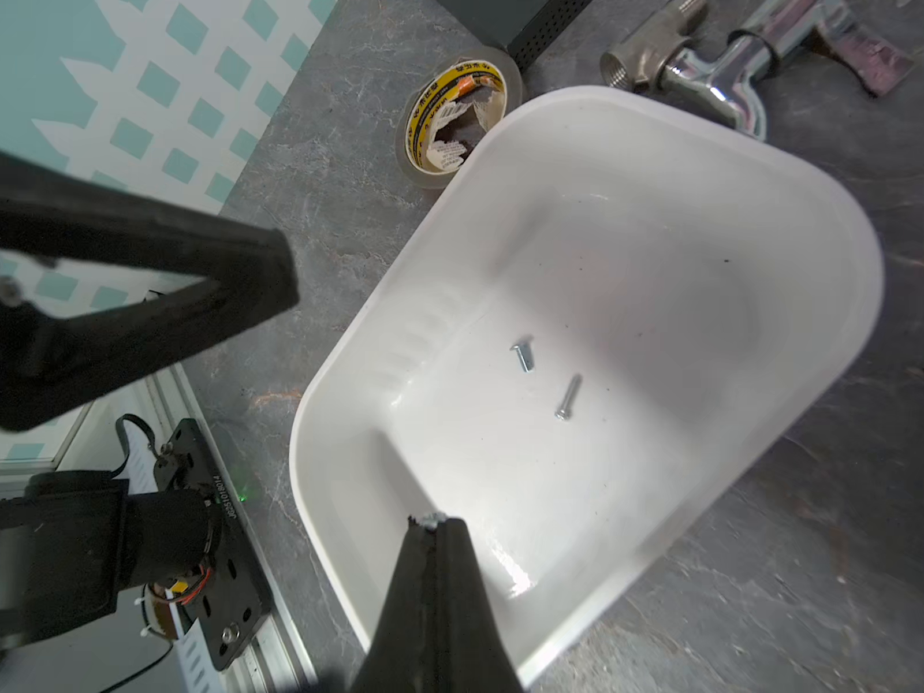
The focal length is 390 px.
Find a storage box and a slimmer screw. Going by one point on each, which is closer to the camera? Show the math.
Storage box: pixel (872, 270), depth: about 11.5 cm
Slimmer screw: pixel (567, 397), depth: about 21.0 cm
Compare the depths: 11.5 < 21.0
Closer: storage box
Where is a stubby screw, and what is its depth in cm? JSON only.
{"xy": [522, 357], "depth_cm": 22.6}
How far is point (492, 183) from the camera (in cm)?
22.2
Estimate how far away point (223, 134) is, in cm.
45.1
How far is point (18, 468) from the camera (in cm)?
52.5
